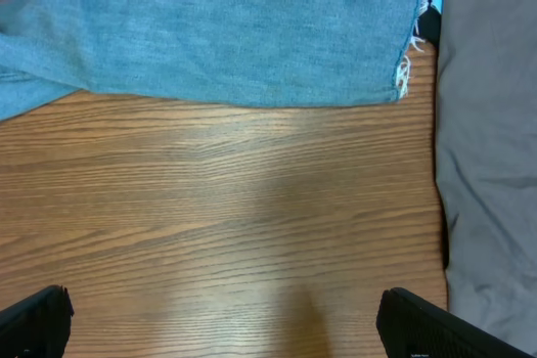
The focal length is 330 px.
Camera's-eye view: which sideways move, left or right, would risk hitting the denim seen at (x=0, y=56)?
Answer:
left
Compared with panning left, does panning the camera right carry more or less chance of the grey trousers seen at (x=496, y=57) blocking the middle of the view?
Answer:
more
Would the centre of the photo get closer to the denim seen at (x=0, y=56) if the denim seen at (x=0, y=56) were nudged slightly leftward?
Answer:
no
